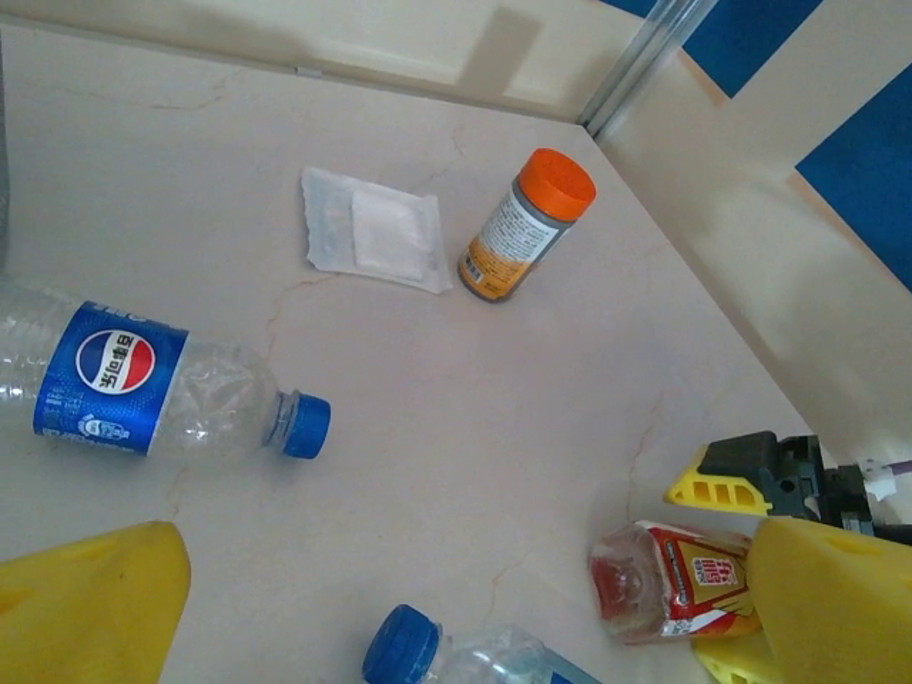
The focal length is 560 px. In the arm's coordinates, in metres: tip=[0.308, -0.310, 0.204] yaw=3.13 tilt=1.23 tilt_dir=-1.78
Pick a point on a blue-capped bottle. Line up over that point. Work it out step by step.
Blue-capped bottle: at (428, 653)
Spot straight below the gripper: below the image
Gap right in the image ≈ 0.060 m
Gap up in the image ≈ 0.019 m
Image right, in the arm's axes = (cos(yaw), sin(yaw)) = (cos(3.13), sin(3.13)) = (-1.000, 0.012)
Image up, in the arm's axes = (-sin(yaw), cos(yaw)) = (-0.012, -1.000)
Move = gap right * image right + gap up * image up = 0.060 * (-1.000, 0.012) + 0.019 * (-0.012, -1.000) = (-0.060, -0.018) m
New position = tip + move = (0.308, -0.310) + (-0.060, -0.018) = (0.248, -0.328) m
Distance to move = sqrt((-0.060)^2 + (-0.018)^2) = 0.063 m
Already lined up (within 0.02 m)? 0.063 >= 0.02, so no
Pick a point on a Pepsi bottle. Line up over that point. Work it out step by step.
Pepsi bottle: at (143, 385)
Spot straight below the gripper: below the image
Gap right in the image ≈ -0.072 m
Gap up in the image ≈ 0.097 m
Image right, in the arm's axes = (cos(yaw), sin(yaw)) = (cos(3.13), sin(3.13)) = (-1.000, 0.012)
Image up, in the arm's axes = (-sin(yaw), cos(yaw)) = (-0.012, -1.000)
Move = gap right * image right + gap up * image up = -0.072 * (-1.000, 0.012) + 0.097 * (-0.012, -1.000) = (0.071, -0.098) m
New position = tip + move = (0.308, -0.310) + (0.071, -0.098) = (0.379, -0.408) m
Distance to move = sqrt(0.071^2 + (-0.098)^2) = 0.121 m
Already lined up (within 0.02 m)? 0.121 >= 0.02, so no
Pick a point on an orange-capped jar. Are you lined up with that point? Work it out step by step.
Orange-capped jar: at (525, 228)
Spot straight below the gripper: below the image
Gap right in the image ≈ 0.104 m
Gap up in the image ≈ 0.269 m
Image right, in the arm's axes = (cos(yaw), sin(yaw)) = (cos(3.13), sin(3.13)) = (-1.000, 0.012)
Image up, in the arm's axes = (-sin(yaw), cos(yaw)) = (-0.012, -1.000)
Move = gap right * image right + gap up * image up = 0.104 * (-1.000, 0.012) + 0.269 * (-0.012, -1.000) = (-0.107, -0.268) m
New position = tip + move = (0.308, -0.310) + (-0.107, -0.268) = (0.201, -0.578) m
Distance to move = sqrt((-0.107)^2 + (-0.268)^2) = 0.289 m
Lined up (within 0.02 m)? 0.289 >= 0.02, so no
